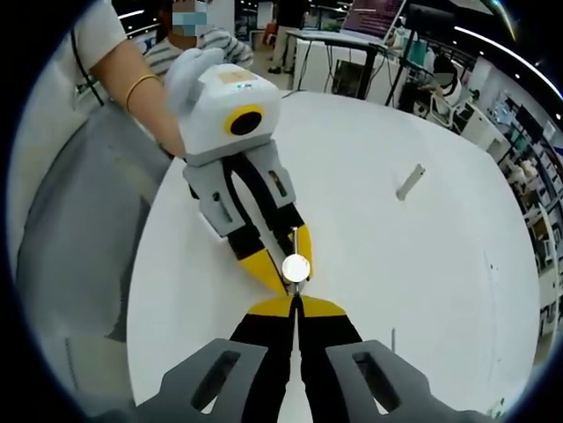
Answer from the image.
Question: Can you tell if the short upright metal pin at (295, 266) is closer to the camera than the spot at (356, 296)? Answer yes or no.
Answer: Yes

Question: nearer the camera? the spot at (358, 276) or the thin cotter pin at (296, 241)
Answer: thin cotter pin at (296, 241)

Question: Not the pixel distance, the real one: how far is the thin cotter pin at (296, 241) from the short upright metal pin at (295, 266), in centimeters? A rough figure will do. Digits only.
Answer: 3

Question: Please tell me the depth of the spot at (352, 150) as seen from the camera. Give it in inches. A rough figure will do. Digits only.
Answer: 11

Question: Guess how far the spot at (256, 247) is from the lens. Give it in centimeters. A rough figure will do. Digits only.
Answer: 14

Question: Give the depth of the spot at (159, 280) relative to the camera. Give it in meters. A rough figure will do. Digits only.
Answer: 0.16

